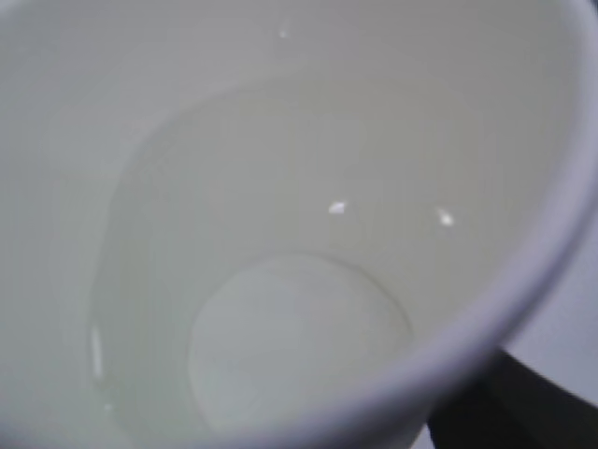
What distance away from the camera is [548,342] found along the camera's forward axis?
10.61 inches

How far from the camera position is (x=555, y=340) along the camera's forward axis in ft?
0.887
